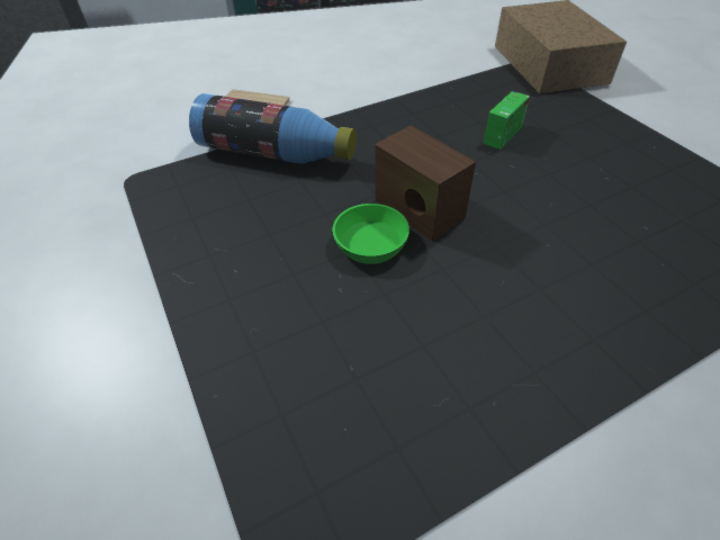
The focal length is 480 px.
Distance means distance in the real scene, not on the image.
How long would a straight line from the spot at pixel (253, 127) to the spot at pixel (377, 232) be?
164 mm.

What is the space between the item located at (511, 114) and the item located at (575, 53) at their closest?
82 mm.

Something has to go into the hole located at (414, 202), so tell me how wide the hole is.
25 mm.

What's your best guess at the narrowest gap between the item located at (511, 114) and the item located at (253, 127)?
136 mm.

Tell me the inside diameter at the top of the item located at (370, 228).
60 mm.

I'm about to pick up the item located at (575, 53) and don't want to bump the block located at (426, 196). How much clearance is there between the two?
239 mm.

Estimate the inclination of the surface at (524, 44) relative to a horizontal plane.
90 deg.

